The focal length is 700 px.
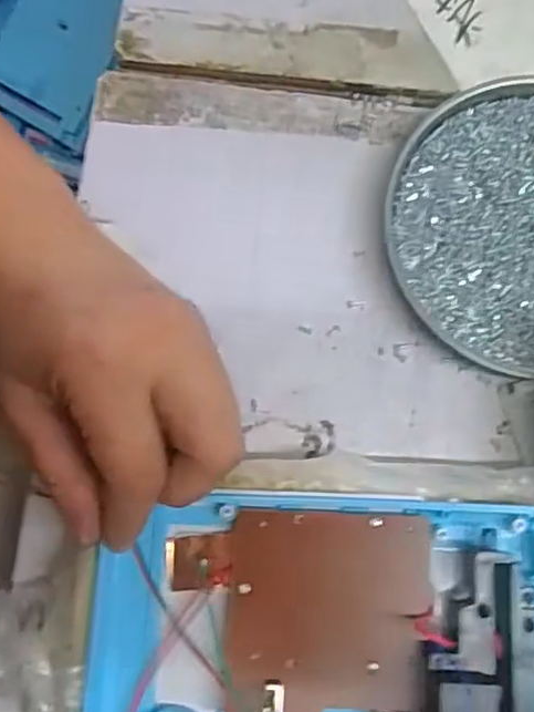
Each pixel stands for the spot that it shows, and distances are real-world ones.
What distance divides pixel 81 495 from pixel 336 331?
13.0cm

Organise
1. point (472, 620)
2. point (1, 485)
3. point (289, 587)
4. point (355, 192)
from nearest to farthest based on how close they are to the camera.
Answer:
point (472, 620)
point (289, 587)
point (355, 192)
point (1, 485)

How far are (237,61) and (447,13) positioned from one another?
10.6 centimetres

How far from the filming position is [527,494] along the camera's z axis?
0.260 meters

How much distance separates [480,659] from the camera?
0.229 meters

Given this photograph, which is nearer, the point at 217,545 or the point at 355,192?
the point at 217,545

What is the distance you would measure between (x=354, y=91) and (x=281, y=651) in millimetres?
254

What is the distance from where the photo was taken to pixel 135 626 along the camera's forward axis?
0.275 meters

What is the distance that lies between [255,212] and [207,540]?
153 millimetres

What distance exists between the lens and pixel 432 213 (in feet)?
1.035

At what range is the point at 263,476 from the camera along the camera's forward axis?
0.268m

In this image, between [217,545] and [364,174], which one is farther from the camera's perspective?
[364,174]

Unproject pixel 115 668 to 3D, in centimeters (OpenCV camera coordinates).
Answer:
(-5.7, 12.0, 27.3)

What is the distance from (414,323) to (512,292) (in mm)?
46

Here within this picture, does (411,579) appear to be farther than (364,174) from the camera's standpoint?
No

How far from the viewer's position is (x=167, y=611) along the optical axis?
0.883 ft

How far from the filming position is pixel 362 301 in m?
0.320

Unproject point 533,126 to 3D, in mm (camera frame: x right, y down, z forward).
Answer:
(127, -108, 320)

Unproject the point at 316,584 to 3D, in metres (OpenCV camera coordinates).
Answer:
(0.019, 0.085, 0.257)

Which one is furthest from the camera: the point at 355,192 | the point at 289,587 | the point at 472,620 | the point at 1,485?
the point at 1,485

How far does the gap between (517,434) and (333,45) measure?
8.06 inches

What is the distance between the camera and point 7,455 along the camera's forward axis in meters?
0.381

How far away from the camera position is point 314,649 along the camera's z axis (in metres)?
0.252
